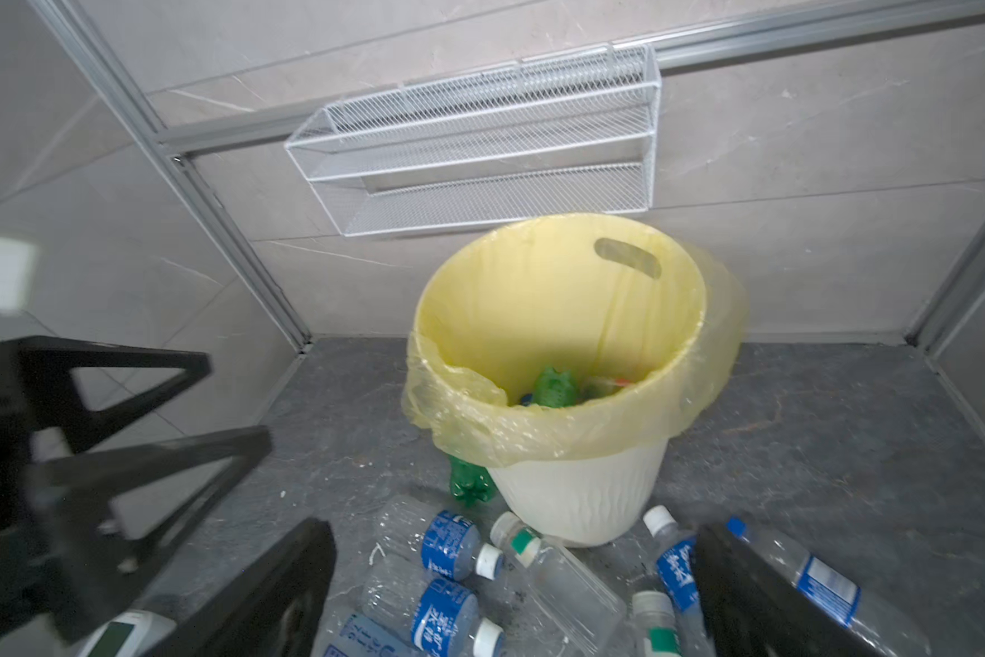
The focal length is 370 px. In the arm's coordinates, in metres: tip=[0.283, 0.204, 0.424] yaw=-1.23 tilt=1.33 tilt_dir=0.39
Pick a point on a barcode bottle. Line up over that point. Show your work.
Barcode bottle: at (865, 613)
Where the gripper would land: below the image
Gap right in the image ≈ 0.260 m
Gap up in the image ≈ 0.055 m
Image right, in the arm's axes = (cos(yaw), sin(yaw)) = (cos(-1.23), sin(-1.23)) = (0.334, -0.942)
Image up, in the arm's axes = (-sin(yaw), cos(yaw)) = (0.942, 0.334)
Move = gap right × image right + gap up × image up = 0.260 × (0.334, -0.942) + 0.055 × (0.942, 0.334) = (0.139, -0.227) m
New position = tip + move = (0.283, 0.204) + (0.139, -0.227) = (0.422, -0.023) m
Length of the move = √(0.139² + (-0.227)²) = 0.266 m
Lined up to begin with (within 0.02 m)? 0.266 ≥ 0.02, so no
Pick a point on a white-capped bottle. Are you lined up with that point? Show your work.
White-capped bottle: at (433, 537)
Where the gripper would land: below the image
Gap right in the image ≈ -0.155 m
Gap up in the image ≈ 0.144 m
Image right, in the arm's axes = (cos(yaw), sin(yaw)) = (cos(-1.23), sin(-1.23)) = (0.334, -0.942)
Image up, in the arm's axes = (-sin(yaw), cos(yaw)) = (0.942, 0.334)
Move = gap right × image right + gap up × image up = -0.155 × (0.334, -0.942) + 0.144 × (0.942, 0.334) = (0.084, 0.194) m
New position = tip + move = (0.283, 0.204) + (0.084, 0.194) = (0.367, 0.398) m
Length of the move = √(0.084² + 0.194²) = 0.211 m
Lined up (within 0.02 m)? 0.211 ≥ 0.02, so no
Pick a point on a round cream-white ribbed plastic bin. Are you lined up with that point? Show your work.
Round cream-white ribbed plastic bin: at (582, 502)
Where the gripper would land: below the image
Gap right in the image ≈ 0.023 m
Gap up in the image ≈ 0.130 m
Image right, in the arm's axes = (cos(yaw), sin(yaw)) = (cos(-1.23), sin(-1.23)) = (0.334, -0.942)
Image up, in the arm's axes = (-sin(yaw), cos(yaw)) = (0.942, 0.334)
Move = gap right × image right + gap up × image up = 0.023 × (0.334, -0.942) + 0.130 × (0.942, 0.334) = (0.130, 0.022) m
New position = tip + move = (0.283, 0.204) + (0.130, 0.022) = (0.413, 0.226) m
Length of the move = √(0.130² + 0.022²) = 0.132 m
Lined up (within 0.02 m)? 0.132 ≥ 0.02, so no
